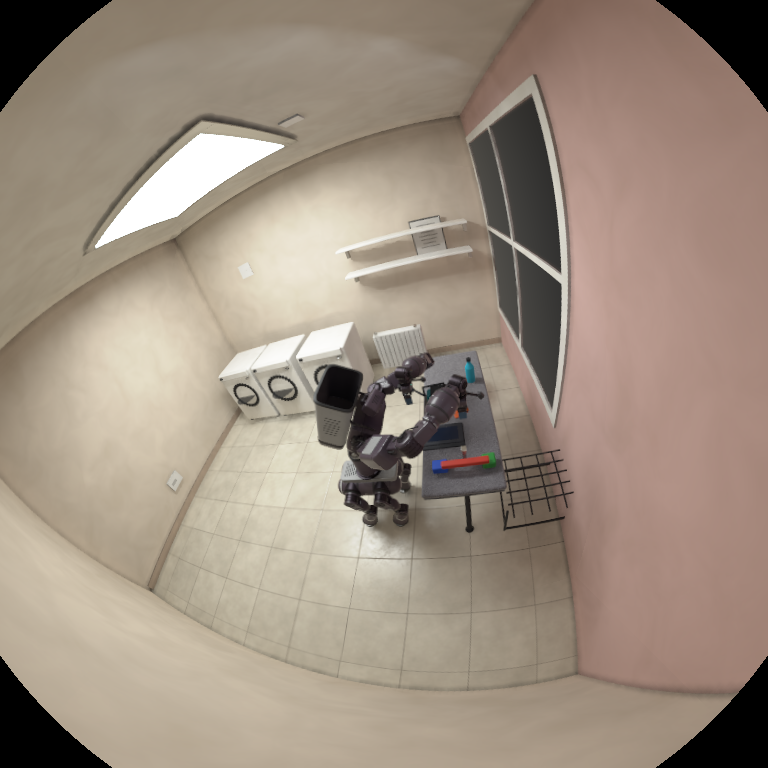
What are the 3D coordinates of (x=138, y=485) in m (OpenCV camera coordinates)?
(-2.856, 1.181, 2.271)

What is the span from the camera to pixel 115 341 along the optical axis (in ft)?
7.310

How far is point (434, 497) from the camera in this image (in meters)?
1.403

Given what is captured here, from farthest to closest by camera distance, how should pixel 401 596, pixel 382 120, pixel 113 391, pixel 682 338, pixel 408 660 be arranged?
pixel 113 391, pixel 382 120, pixel 401 596, pixel 408 660, pixel 682 338

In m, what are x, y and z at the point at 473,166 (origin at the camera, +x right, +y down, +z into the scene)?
(0.961, -2.334, 2.310)

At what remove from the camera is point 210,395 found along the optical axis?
3722 millimetres

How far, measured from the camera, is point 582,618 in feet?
3.292

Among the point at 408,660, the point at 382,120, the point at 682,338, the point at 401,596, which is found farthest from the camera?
the point at 382,120

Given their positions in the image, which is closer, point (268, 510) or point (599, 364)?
point (599, 364)

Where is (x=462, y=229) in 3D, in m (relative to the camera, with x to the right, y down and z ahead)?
(0.904, -1.778, 2.846)

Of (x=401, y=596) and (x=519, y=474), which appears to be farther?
(x=519, y=474)

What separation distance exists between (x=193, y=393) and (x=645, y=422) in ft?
14.877

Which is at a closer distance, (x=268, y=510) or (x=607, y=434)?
(x=607, y=434)

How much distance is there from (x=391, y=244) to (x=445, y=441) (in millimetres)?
2472

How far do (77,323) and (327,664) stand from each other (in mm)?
3972

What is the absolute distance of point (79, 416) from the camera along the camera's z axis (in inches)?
66.64

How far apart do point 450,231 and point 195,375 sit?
153.72 inches

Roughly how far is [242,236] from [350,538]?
12.379 feet

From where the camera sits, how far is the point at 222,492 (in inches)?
117.03

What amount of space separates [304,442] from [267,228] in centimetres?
275.5

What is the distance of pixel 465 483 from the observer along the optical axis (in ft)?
4.569

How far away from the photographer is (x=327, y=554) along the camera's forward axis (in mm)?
2093

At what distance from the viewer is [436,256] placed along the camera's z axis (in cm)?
276.5
